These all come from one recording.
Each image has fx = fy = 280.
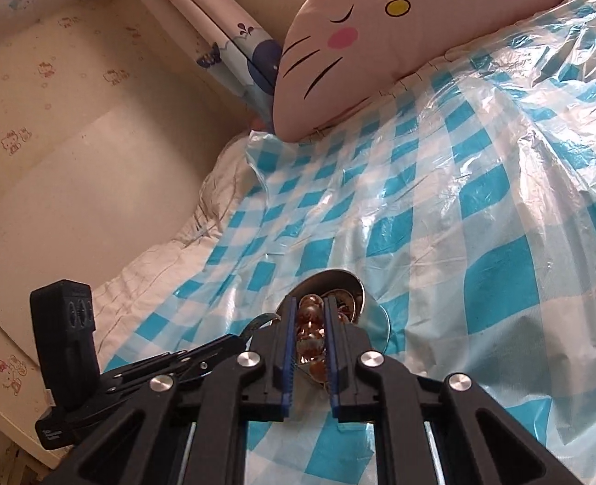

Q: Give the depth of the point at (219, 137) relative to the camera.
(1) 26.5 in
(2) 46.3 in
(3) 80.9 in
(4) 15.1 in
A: (2) 46.3 in
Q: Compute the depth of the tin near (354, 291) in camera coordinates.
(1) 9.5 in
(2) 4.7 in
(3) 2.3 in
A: (1) 9.5 in
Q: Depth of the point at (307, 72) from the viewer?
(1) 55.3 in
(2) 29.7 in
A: (2) 29.7 in
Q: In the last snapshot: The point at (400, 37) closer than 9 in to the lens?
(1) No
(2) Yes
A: (1) No
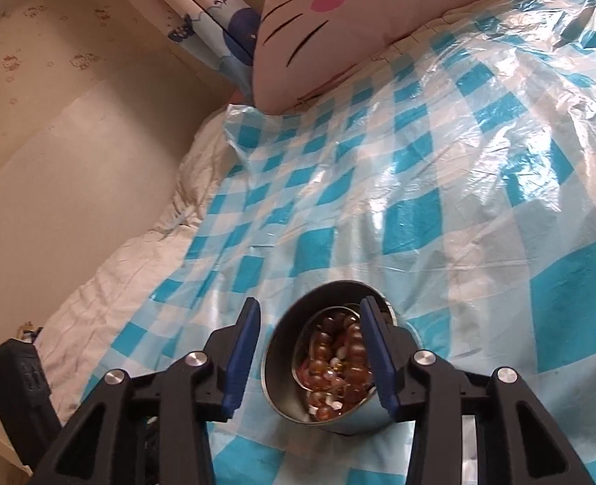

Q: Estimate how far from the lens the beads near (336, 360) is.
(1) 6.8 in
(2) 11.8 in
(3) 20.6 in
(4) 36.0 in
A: (1) 6.8 in
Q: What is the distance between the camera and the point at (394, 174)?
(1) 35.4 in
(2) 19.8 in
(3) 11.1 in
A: (3) 11.1 in
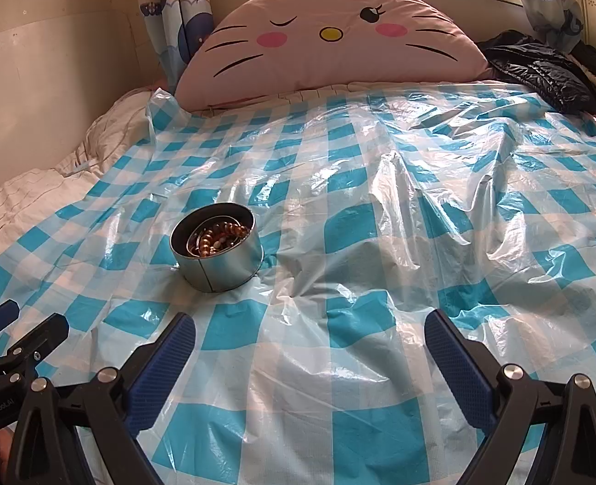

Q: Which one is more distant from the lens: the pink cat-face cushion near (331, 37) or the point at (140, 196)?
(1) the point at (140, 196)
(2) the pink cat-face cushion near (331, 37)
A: (2) the pink cat-face cushion near (331, 37)
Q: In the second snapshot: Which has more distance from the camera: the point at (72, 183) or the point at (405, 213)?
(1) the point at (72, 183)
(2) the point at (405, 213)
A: (1) the point at (72, 183)
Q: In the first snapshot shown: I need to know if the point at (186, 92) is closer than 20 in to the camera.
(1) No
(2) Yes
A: (1) No
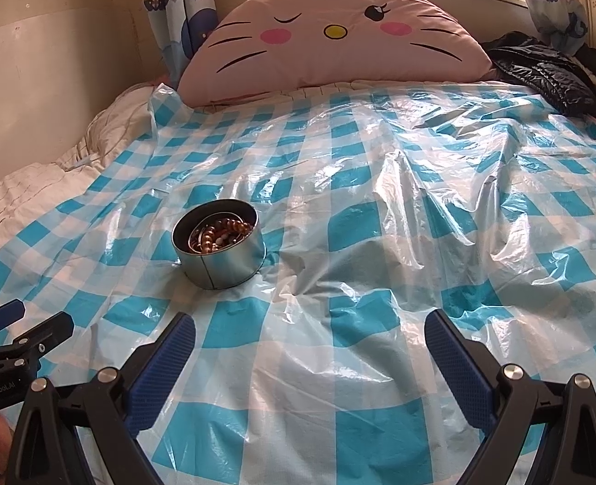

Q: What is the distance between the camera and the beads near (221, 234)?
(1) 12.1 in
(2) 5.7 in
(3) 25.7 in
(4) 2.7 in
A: (1) 12.1 in
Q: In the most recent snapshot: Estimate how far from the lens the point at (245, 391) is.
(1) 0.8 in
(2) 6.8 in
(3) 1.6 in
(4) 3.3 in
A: (2) 6.8 in
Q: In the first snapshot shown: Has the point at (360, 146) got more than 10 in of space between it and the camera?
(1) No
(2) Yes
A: (2) Yes
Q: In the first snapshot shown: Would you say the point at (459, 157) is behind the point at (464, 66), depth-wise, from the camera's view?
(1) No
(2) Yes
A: (1) No
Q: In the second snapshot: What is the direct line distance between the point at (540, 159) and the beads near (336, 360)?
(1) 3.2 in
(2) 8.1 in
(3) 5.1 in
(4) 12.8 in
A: (2) 8.1 in
